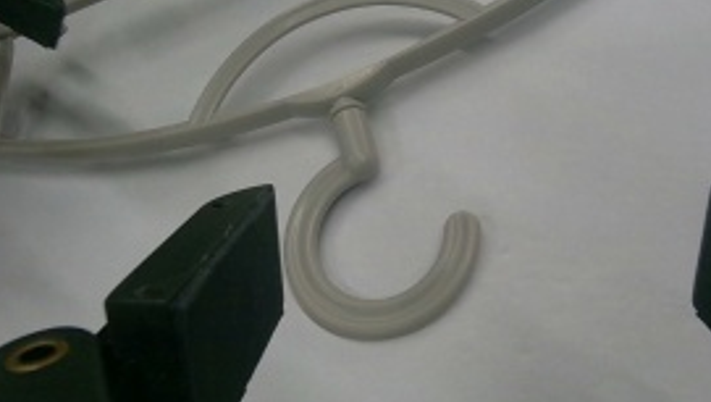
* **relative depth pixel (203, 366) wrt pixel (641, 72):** -11.2 cm
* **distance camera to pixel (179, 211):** 22.7 cm
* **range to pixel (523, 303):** 16.4 cm
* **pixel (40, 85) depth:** 29.4 cm
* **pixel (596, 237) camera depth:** 16.5 cm
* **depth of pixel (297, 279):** 19.3 cm
